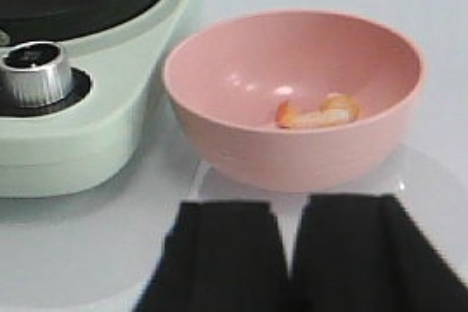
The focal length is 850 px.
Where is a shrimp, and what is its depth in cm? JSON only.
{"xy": [337, 110], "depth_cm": 45.0}
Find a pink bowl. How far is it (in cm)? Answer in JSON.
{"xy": [229, 75], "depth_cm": 47.0}
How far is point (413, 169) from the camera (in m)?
0.446
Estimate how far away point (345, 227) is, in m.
0.106
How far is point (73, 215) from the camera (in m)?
0.418
